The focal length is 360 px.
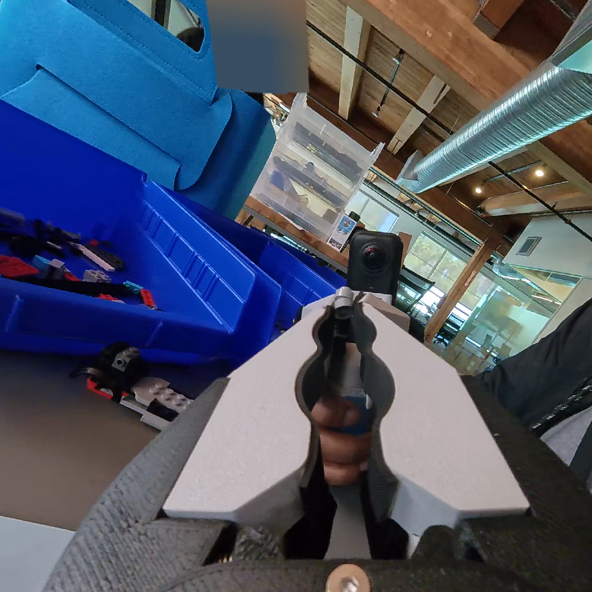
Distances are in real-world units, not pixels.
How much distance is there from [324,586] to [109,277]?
16.93 inches

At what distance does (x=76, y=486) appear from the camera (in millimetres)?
177

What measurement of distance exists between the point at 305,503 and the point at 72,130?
598 millimetres

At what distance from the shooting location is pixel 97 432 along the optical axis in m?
0.215

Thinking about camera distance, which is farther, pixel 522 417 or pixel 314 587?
pixel 522 417

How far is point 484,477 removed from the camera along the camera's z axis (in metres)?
0.060

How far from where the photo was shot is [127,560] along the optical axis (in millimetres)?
56

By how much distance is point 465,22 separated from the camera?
11.083 ft

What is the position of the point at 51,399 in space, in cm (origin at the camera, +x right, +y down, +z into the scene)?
(-13.9, 6.5, 22.5)

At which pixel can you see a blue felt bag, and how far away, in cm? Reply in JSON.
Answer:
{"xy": [114, 72], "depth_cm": 52.9}

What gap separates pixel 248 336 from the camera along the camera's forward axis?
1.124ft

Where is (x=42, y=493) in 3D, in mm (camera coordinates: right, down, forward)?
(-112, 92, 168)

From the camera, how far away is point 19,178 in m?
0.440

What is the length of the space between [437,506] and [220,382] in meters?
0.061

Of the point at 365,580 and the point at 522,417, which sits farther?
the point at 522,417

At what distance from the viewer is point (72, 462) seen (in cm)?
19.0

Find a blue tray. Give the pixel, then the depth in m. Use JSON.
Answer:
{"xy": [207, 303], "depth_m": 0.347}

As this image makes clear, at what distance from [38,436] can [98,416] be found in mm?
35
